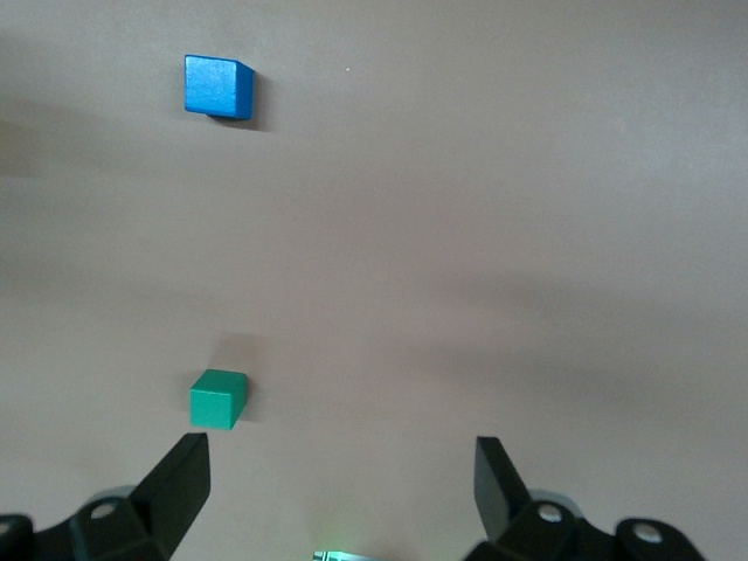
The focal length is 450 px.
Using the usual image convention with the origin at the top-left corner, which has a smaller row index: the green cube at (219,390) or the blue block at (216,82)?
The blue block.
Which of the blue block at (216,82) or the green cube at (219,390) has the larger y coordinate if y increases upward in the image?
The blue block.
